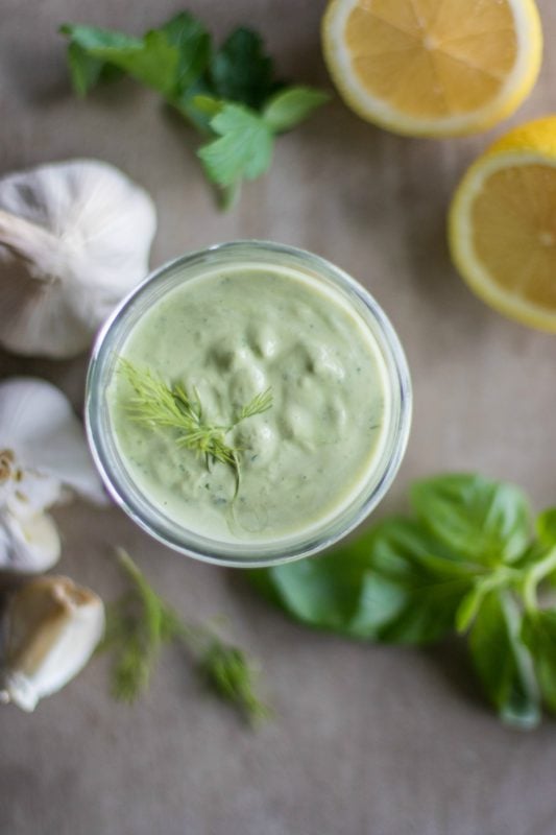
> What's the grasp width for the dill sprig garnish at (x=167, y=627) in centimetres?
It measures about 2.5 cm.
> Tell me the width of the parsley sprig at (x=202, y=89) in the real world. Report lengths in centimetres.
Approximately 3.7 cm.
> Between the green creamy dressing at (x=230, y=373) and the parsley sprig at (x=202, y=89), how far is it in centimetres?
Estimated: 8.7 cm.
